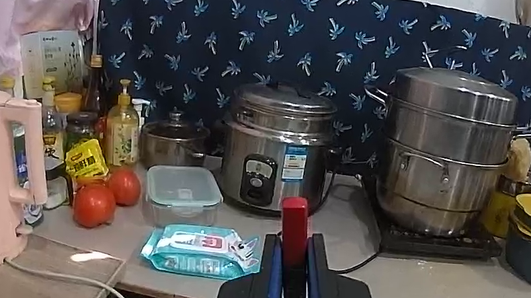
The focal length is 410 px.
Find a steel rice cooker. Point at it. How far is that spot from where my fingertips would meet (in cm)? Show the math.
Where the fingertips would meet: pixel (293, 244), depth: about 13.1 cm
Steel rice cooker: pixel (280, 150), depth: about 83.1 cm
Forward = object depth - fingertip depth = 83.1 - 13.1 = 70.0 cm
Right of the fingertips: about -2.7 cm
Down from the fingertips: about -1.1 cm
Straight-line distance = sqrt(forward^2 + right^2 + down^2) = sqrt(70.0^2 + (-2.7)^2 + (-1.1)^2) = 70.1 cm
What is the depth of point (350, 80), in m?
1.079
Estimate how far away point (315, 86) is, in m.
1.090
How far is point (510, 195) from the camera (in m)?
0.889
